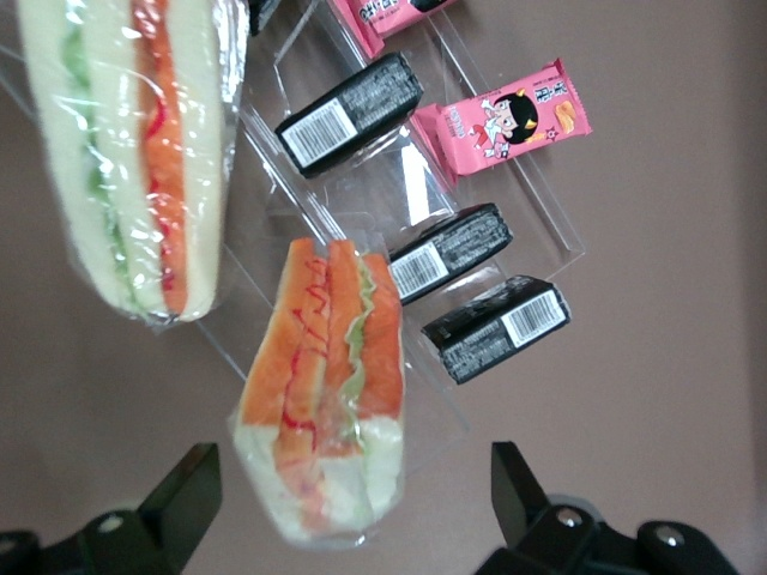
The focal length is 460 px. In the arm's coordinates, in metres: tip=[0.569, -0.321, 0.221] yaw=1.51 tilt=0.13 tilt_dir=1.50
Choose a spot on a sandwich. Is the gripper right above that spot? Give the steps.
Sandwich: at (326, 389)
Going straight down, the gripper lands at: (359, 446)
Offset right in the picture ≈ -0.010 m
Offset up in the picture ≈ 0.025 m
Picture right, in the arm's axes = (cos(yaw), sin(yaw)) = (cos(1.51), sin(1.51)) = (0.061, 0.998)
Picture up, in the arm's axes = (-sin(yaw), cos(yaw)) = (-0.998, 0.061)
Move = offset right × picture right + offset up × picture up = -0.010 × (0.061, 0.998) + 0.025 × (-0.998, 0.061) = (-0.026, -0.008) m
Goal = tip + move = (0.569, -0.321) + (-0.026, -0.008) = (0.543, -0.329) m
Distance to move = √((-0.026)² + (-0.008)²) = 0.027 m
Lined up (within 0.02 m)? 0.027 ≥ 0.02, so no
